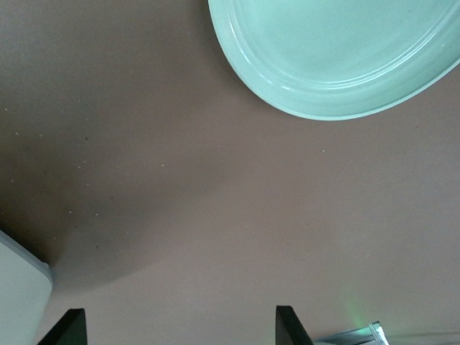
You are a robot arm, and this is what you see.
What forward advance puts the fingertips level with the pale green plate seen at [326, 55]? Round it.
0.09 metres.
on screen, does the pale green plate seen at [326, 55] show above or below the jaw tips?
Above.
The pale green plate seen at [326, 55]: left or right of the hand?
Right.
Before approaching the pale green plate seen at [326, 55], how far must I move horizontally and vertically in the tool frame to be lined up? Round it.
Right by 0.10 metres, then up by 0.16 metres.
